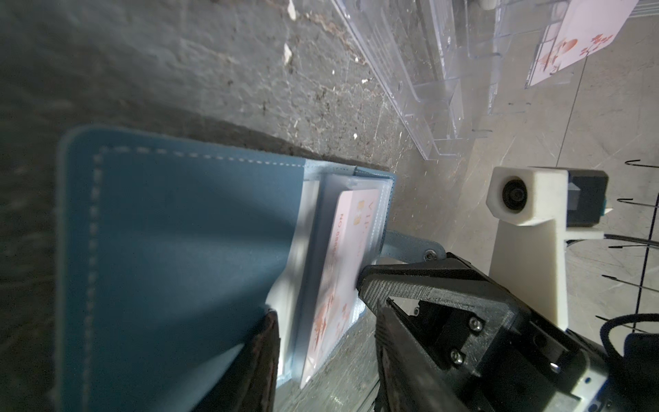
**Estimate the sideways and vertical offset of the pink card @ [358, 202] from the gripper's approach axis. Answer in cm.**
Move 1.6cm to the right and 3.2cm up.

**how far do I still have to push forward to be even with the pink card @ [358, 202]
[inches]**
Around 1.7in to go.

